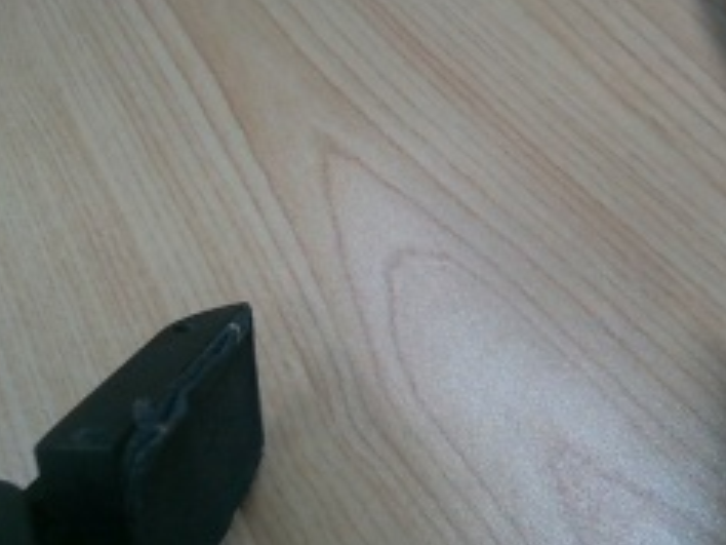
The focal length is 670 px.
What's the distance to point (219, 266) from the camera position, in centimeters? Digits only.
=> 12.4
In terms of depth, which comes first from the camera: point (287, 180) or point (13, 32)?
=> point (287, 180)
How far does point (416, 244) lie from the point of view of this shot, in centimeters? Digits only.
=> 12.0
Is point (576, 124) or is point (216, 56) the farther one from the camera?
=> point (216, 56)
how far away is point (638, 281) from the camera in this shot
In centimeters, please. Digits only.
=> 11.0
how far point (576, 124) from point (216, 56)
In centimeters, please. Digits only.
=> 7.8
